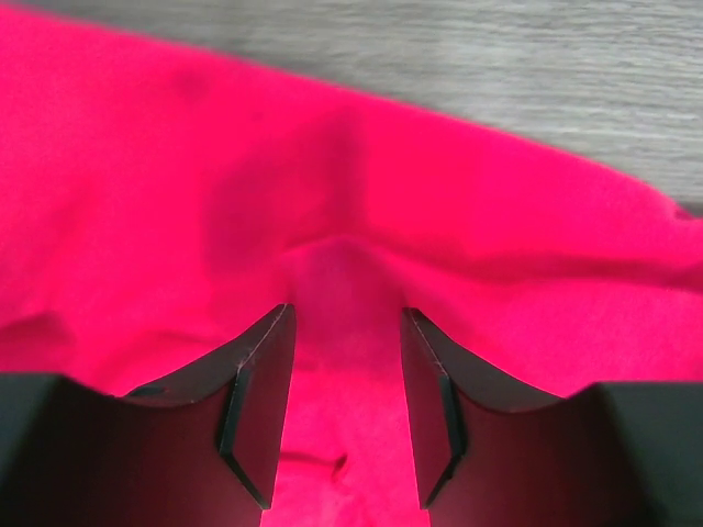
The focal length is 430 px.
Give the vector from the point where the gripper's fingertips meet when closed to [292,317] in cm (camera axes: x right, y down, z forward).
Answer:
(-1.7, 0.0, -1.0)

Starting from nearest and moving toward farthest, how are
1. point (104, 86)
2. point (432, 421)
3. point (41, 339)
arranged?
point (432, 421), point (104, 86), point (41, 339)

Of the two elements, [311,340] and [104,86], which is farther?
[311,340]

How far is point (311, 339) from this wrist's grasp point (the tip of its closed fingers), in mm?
18

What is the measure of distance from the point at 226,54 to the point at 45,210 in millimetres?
75

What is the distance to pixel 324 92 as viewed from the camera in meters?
0.132

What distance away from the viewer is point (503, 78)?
14.1 cm

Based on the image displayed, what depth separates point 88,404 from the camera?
39 millimetres

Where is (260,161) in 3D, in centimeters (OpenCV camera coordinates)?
(-3.0, -3.2, 13.8)

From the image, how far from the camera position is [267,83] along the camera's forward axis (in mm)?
130

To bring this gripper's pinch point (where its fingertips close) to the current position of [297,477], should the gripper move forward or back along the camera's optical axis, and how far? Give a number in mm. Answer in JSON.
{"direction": "forward", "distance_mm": 24}

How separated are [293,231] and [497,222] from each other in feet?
0.232

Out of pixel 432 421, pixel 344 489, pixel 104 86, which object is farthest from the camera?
pixel 344 489

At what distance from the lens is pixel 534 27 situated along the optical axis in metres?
0.137

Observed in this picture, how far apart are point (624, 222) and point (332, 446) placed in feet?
0.451

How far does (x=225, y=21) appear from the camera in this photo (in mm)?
130

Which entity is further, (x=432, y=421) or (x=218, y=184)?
(x=218, y=184)

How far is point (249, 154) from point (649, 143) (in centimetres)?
13.9

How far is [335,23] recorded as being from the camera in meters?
0.132

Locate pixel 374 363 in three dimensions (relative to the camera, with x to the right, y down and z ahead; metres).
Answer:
(0.008, 0.038, 0.164)

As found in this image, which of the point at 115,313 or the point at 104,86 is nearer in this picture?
the point at 104,86

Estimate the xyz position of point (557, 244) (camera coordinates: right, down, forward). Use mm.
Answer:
(73, -7, 153)

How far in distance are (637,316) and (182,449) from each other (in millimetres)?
168

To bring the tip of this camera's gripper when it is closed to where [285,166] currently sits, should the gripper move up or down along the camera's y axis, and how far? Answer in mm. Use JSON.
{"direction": "up", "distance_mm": 49}

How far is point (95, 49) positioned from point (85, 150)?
0.097ft

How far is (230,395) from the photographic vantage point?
0.246 feet

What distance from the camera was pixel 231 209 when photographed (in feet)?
0.464
